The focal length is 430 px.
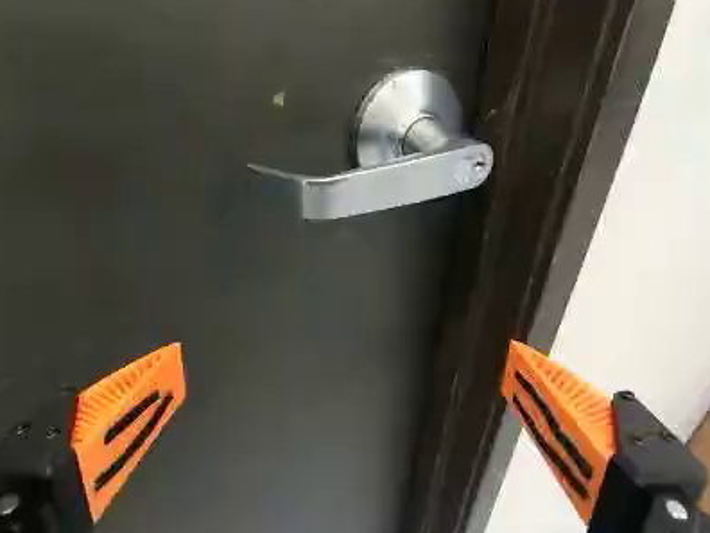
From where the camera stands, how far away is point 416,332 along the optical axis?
42.6cm

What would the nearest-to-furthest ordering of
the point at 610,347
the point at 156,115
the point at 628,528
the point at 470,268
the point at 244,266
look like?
the point at 628,528 → the point at 156,115 → the point at 244,266 → the point at 470,268 → the point at 610,347

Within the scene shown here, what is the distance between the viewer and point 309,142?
27.2 centimetres

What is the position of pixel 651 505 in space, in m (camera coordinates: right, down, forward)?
(0.073, 0.059, 0.109)

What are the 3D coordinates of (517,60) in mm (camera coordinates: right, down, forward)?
(108, -138, 288)

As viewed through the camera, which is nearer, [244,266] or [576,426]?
[576,426]

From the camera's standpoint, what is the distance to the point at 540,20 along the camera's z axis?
0.881 ft

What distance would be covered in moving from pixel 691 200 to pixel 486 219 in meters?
0.245

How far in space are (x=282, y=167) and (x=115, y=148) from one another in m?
0.095

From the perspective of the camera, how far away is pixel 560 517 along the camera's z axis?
721 millimetres

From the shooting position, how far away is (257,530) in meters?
0.440

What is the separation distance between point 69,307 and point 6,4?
0.510 ft

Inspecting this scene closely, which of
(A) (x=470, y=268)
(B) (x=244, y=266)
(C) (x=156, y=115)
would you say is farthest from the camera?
(A) (x=470, y=268)

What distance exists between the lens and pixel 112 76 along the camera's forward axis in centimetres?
20.3

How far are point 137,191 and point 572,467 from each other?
0.237 metres

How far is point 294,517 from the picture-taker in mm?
466

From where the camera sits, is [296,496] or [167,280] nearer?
[167,280]

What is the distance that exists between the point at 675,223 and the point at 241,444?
1.551ft

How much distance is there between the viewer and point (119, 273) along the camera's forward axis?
0.814 ft

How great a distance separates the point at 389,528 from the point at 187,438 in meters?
0.385

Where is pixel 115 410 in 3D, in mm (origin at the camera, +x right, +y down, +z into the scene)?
(-77, 46, 134)

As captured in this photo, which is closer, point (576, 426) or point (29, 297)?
point (576, 426)

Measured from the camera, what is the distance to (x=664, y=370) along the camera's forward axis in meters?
0.638
